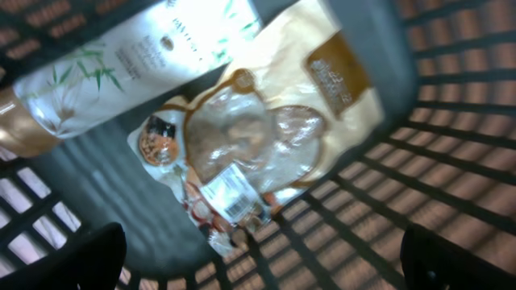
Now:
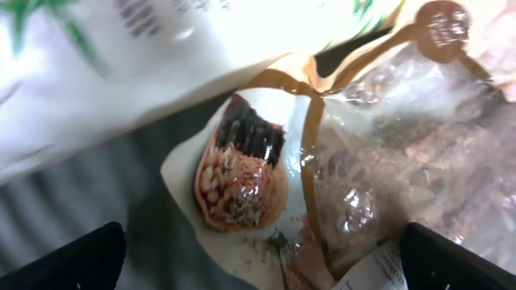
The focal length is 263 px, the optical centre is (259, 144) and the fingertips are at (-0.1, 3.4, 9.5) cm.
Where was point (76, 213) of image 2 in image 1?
[105, 145]
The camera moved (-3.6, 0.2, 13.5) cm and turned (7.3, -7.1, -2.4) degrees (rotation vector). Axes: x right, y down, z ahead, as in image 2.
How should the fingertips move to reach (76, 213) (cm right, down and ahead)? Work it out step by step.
Same point in image 1: (105, 145)
Lens distortion: small
Without the rotation = (105, 145) rotated by (-7.3, 7.1, 2.4) degrees = (145, 172)
Disparity in x = 145 - 76 = 69 px
Pixels from centre = 145 - 259 = -114 px
Depth = (focal length · move right - pixels from centre · move ahead) / disparity = (263 · (-3.6) - (-114) · 13.5) / 69 = (-946.8 - (-1539)) / 69 = 592.2 / 69 = 8.6 cm
Right of the camera = (x - centre x) · depth / focal length = (76 - 259) · 8.6 / 263 = -6.0 cm
Down from the camera = (y - centre y) · depth / focal length = (213 - 144) · 8.6 / 263 = 2.3 cm
Offset = (right, down, depth) - fingertips = (-6.0, 2.3, 8.6) - (-0.1, 3.4, 9.5) = (-5.9, -1.1, -0.9) cm
Between the fingers? no
